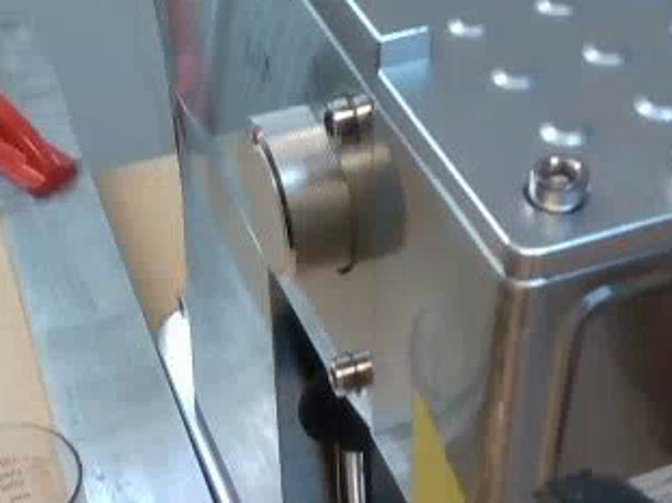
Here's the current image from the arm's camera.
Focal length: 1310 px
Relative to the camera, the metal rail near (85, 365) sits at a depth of 56.4 centimeters.
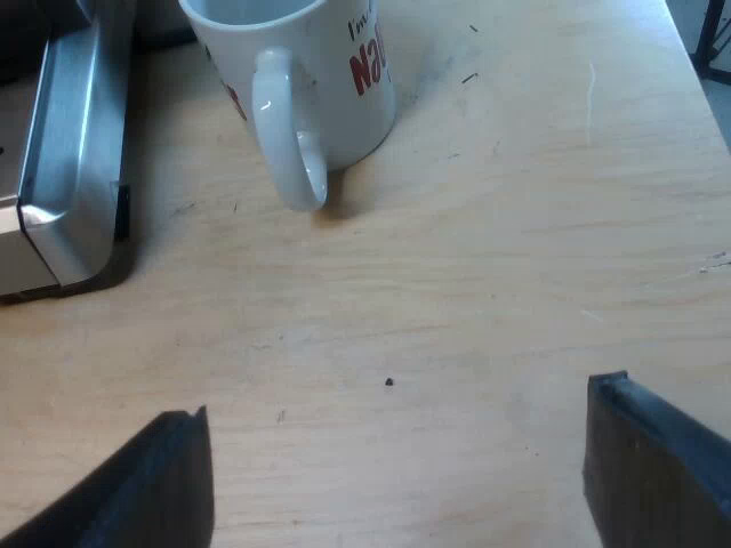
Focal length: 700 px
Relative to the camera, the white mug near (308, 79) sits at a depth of 29.1 centimeters.
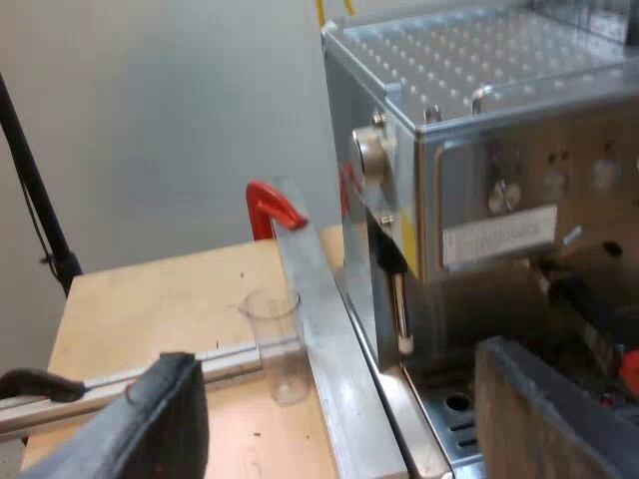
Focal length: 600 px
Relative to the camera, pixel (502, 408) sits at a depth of 10.6 centimeters.
